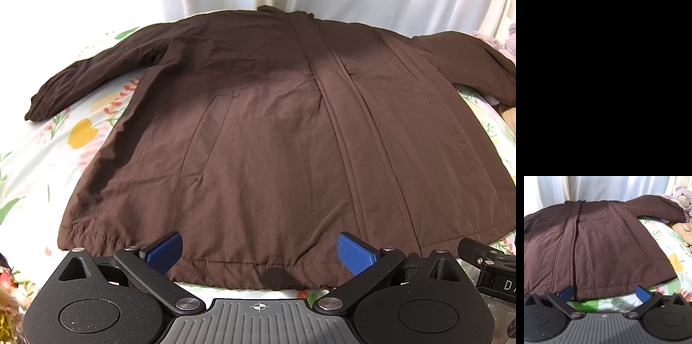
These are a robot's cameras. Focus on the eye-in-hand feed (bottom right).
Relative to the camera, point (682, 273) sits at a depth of 9 inches.
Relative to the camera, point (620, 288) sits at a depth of 8 inches.
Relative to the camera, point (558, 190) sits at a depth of 19 inches.
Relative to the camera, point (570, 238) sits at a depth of 12 inches.
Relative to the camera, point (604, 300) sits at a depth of 7 inches.
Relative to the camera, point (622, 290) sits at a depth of 8 inches.
